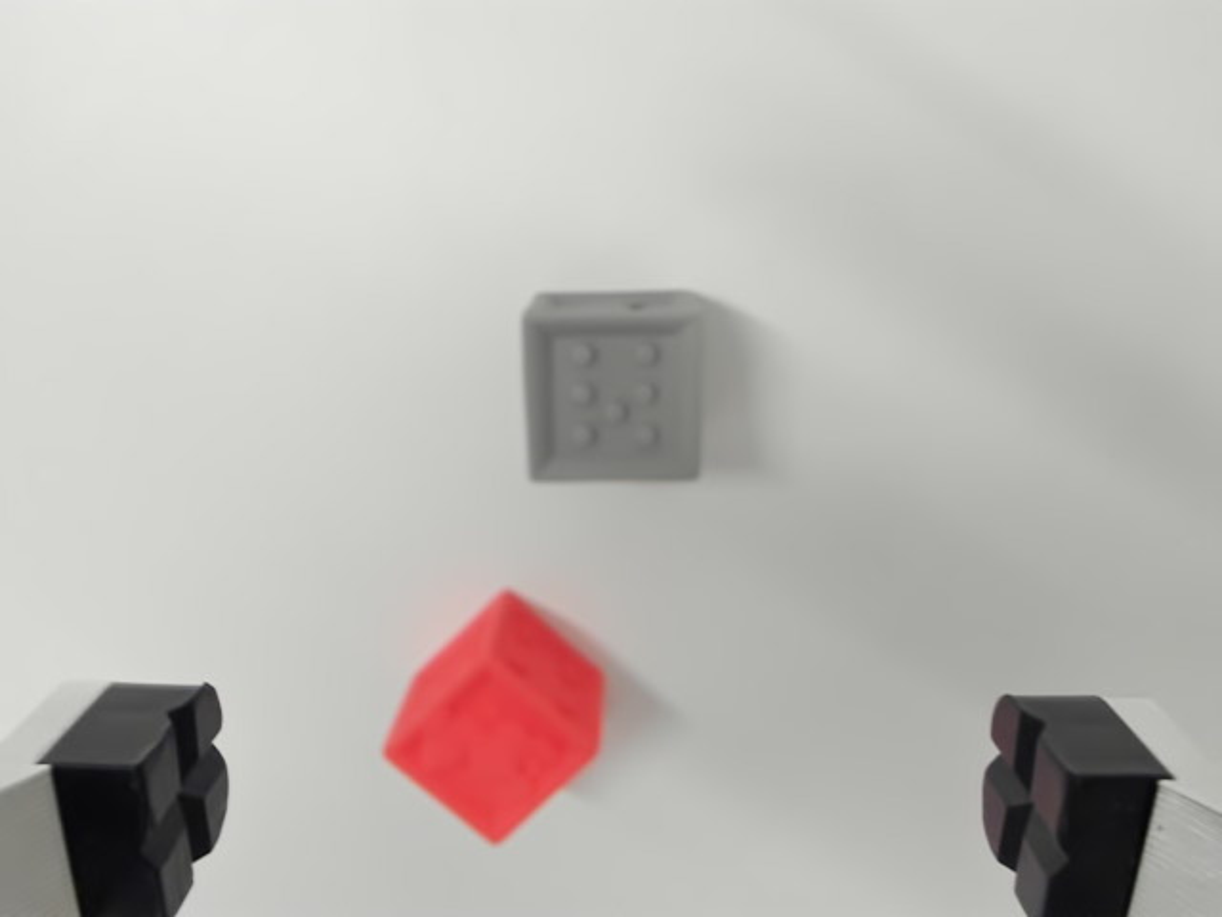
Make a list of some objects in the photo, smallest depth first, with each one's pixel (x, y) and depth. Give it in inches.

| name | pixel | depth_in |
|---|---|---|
| gray cube | [613, 379] | 11.8 |
| red cube | [508, 709] | 12.9 |

